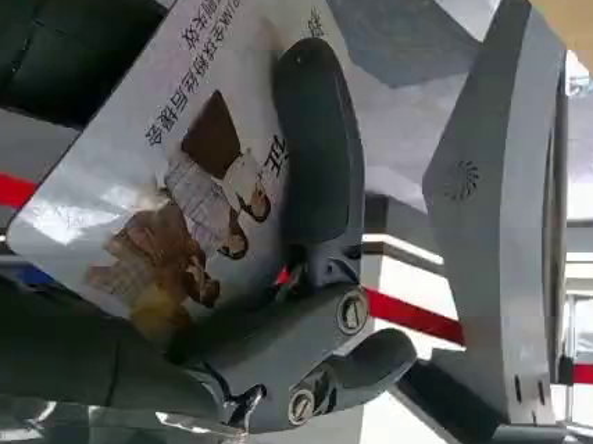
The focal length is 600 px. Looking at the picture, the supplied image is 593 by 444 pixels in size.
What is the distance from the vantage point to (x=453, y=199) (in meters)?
1.274

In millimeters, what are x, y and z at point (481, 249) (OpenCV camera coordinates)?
(369, 53, 1196)

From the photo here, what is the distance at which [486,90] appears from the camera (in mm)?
1288

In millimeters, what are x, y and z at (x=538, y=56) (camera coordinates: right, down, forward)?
(549, -377, 1327)

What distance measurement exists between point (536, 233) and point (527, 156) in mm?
169

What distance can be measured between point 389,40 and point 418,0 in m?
0.221

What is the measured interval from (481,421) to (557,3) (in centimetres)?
91.6

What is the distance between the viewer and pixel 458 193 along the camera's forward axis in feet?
4.155

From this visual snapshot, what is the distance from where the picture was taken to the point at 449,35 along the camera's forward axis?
1.672 metres

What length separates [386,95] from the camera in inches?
82.37

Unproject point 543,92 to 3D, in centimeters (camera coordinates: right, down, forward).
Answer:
(56.8, -29.9, 134.7)

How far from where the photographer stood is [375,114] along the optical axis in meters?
2.263

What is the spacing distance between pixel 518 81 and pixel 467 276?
17.29 inches

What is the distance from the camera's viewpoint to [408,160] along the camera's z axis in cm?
267.7

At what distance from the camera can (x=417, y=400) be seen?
1073 mm

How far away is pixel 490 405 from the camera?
1.100 m
